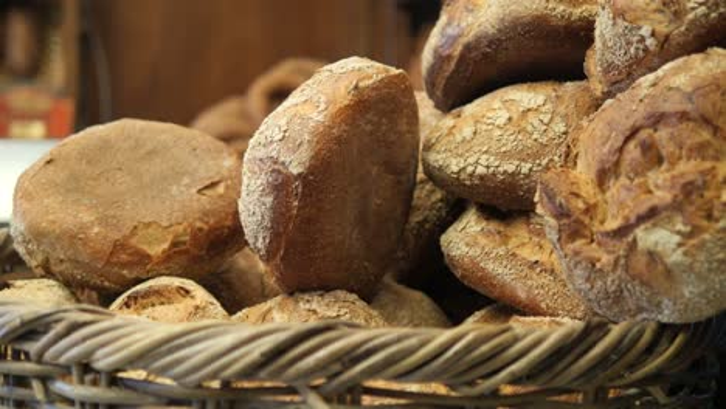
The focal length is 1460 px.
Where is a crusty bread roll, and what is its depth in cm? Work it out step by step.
Pixel: (332, 178)
Endpoints: (298, 290), (369, 61)
Span in pixels = sqrt((369 - 298)^2 + (290 - 61)^2) = 240 px
True span ≈ 20.0 cm
Depth = focal length * true span / span in pixels = 1460 * 20.0 / 240 = 121.7 cm
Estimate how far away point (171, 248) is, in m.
1.33
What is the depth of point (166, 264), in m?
1.34
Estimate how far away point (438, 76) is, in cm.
134.4
